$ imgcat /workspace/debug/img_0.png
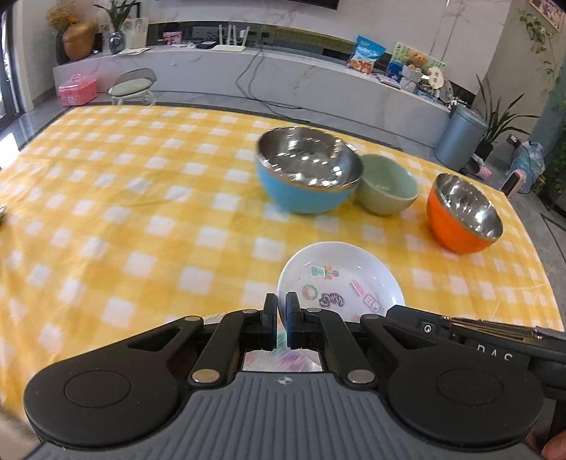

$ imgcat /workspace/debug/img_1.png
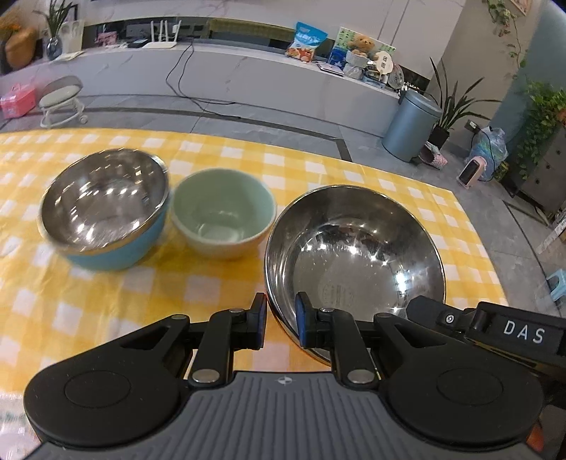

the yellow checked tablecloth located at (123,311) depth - 19.2 cm
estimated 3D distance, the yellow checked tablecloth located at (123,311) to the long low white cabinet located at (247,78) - 143.1 cm
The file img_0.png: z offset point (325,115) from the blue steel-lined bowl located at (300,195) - 124.1 cm
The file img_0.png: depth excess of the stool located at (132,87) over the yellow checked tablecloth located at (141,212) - 77.8 cm
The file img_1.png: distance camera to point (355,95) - 134.8 cm
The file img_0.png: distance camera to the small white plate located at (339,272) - 19.3 cm
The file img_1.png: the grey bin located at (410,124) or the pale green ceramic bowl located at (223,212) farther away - the grey bin
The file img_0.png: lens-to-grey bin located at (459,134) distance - 125.9 cm
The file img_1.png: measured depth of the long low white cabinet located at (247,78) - 126.9 cm
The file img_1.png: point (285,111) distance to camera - 143.3 cm
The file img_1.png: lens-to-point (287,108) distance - 142.1 cm
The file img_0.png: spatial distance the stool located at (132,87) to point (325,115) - 114.6 cm
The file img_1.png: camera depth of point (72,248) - 14.7 cm
